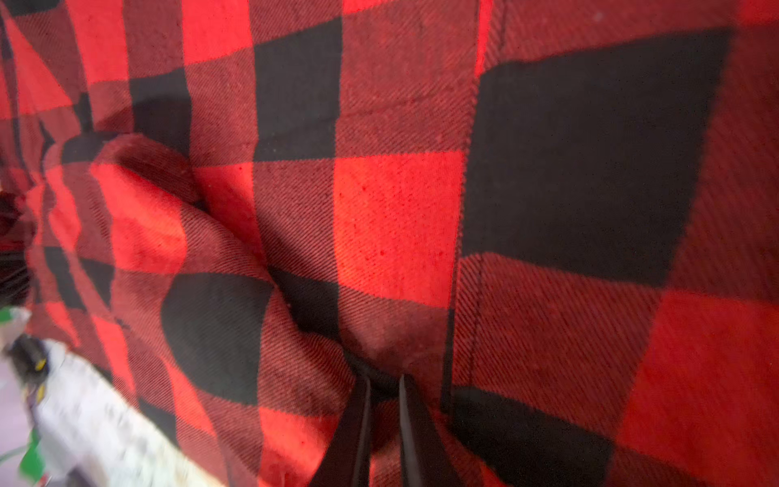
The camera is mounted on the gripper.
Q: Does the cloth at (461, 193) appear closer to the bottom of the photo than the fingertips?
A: No.
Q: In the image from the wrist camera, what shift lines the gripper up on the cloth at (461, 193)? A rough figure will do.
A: Translate 22 millimetres right and 64 millimetres up.
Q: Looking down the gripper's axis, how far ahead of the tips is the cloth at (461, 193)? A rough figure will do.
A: It's 10 millimetres.
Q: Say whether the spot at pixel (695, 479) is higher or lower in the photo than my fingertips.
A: The spot at pixel (695, 479) is lower in the photo.
